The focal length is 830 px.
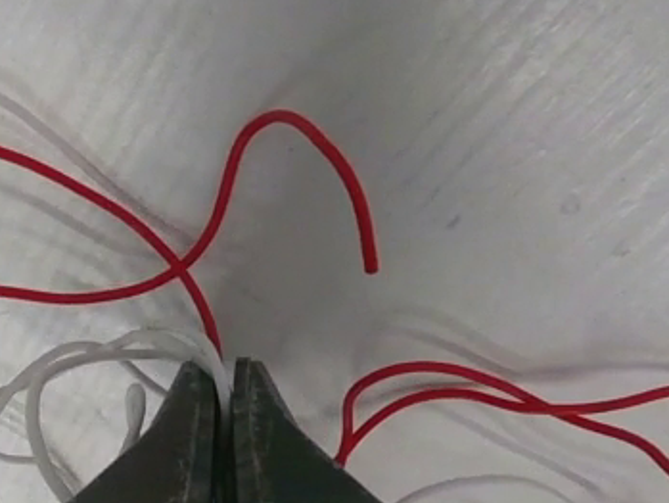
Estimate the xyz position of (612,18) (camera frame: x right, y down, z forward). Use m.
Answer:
(0.038, -0.032, 0.120)

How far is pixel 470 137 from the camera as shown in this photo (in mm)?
130

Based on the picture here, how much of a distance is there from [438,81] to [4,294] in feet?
0.279

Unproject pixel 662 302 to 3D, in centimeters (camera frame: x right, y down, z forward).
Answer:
(5.4, 0.8, 14.6)

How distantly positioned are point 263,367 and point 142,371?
0.030 m

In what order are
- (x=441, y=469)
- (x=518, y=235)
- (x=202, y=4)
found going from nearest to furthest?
(x=202, y=4)
(x=518, y=235)
(x=441, y=469)

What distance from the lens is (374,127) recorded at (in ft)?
0.422

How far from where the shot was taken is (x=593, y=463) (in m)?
0.166

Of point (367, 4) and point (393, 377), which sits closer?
point (367, 4)

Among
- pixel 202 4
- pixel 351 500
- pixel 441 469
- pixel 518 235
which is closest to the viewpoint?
pixel 351 500

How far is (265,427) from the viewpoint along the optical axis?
0.105 m

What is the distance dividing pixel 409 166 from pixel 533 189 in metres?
0.020

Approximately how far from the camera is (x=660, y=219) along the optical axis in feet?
0.451

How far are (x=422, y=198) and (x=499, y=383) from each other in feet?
0.137

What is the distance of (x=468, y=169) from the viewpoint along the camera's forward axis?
0.132 meters

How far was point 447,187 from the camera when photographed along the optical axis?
0.134m

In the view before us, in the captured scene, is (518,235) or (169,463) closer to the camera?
(169,463)

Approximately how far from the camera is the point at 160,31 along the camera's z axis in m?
0.120

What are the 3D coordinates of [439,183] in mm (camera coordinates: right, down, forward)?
(16, -11, 134)

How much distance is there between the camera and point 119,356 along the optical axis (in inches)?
5.98

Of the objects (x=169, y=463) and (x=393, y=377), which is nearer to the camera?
(x=169, y=463)

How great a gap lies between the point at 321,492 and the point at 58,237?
0.077 m

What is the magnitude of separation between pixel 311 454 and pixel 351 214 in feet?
0.165
